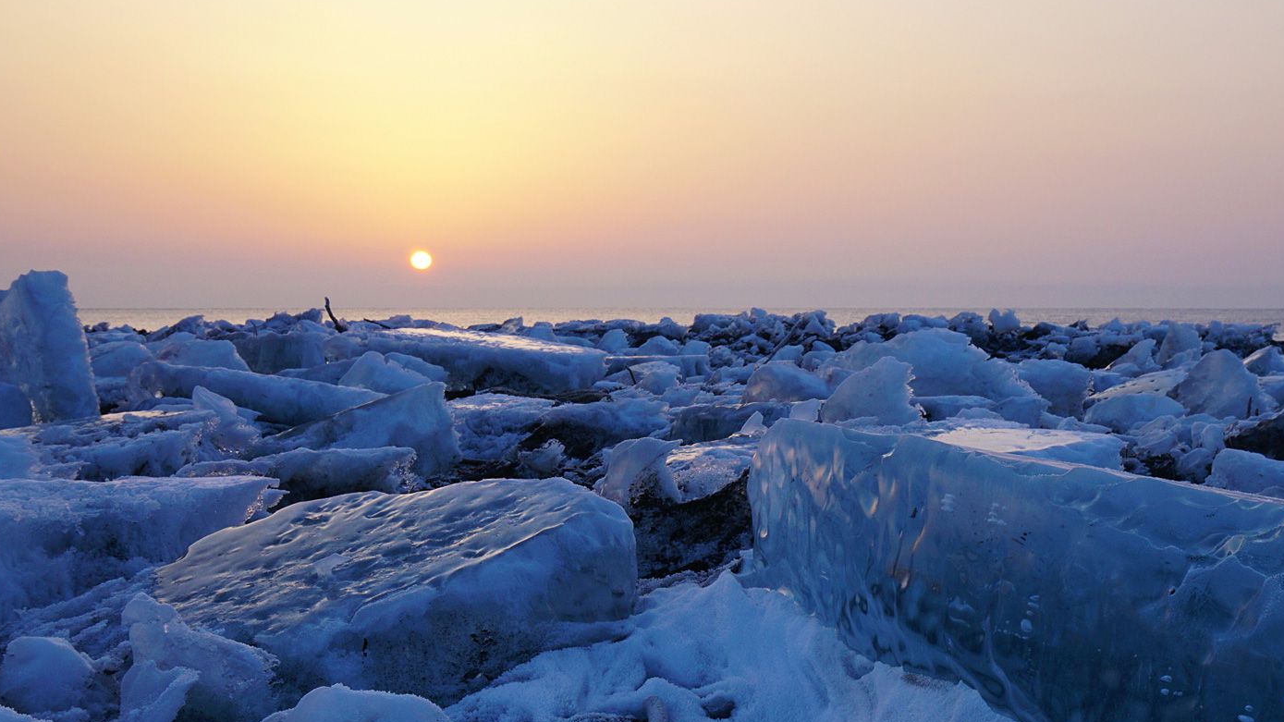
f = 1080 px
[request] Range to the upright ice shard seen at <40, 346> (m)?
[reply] Approximately 3.77 m.
